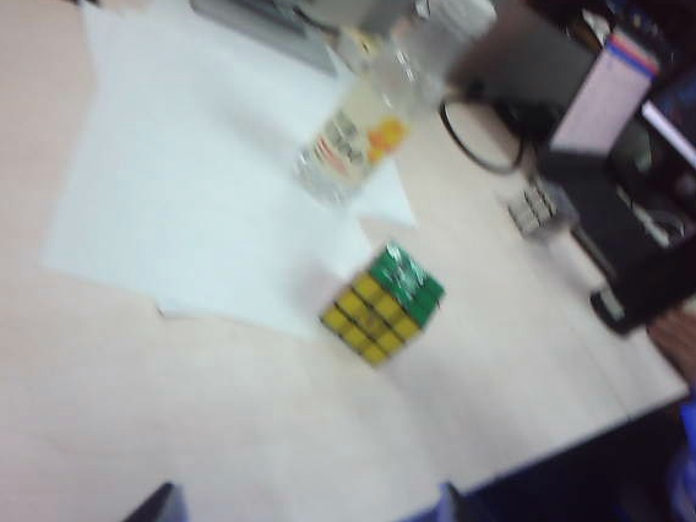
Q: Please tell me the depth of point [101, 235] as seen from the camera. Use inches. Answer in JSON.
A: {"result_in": 13.1}
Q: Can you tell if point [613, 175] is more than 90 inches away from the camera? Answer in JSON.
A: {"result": false}
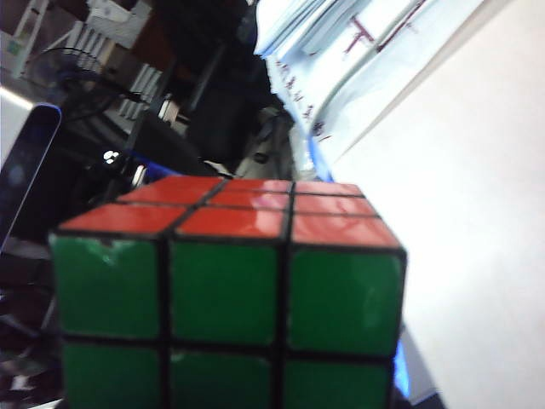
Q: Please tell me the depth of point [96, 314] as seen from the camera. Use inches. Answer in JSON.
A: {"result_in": 2.7}
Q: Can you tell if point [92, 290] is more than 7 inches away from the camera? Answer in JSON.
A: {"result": false}
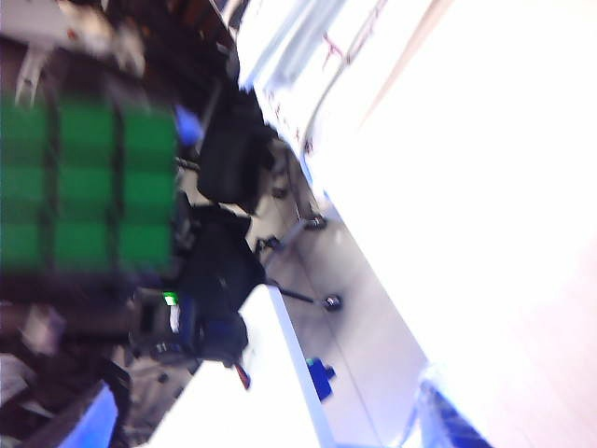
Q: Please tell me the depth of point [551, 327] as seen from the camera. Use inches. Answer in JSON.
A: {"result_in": 10.4}
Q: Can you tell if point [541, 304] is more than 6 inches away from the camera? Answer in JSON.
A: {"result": true}
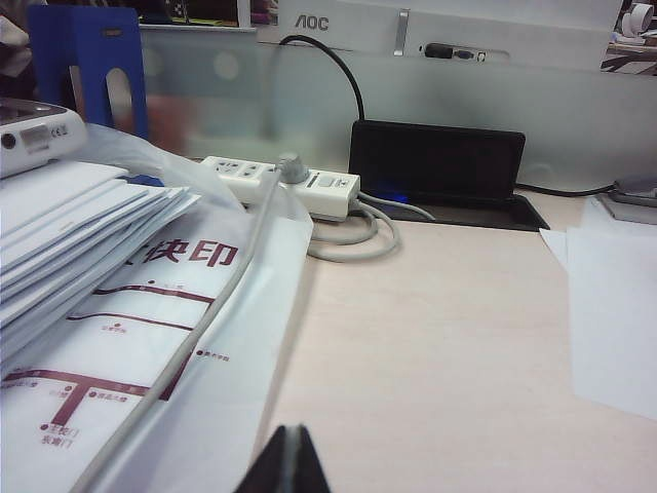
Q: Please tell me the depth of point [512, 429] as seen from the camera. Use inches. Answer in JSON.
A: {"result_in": 11.7}
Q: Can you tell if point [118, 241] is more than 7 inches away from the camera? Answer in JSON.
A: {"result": true}
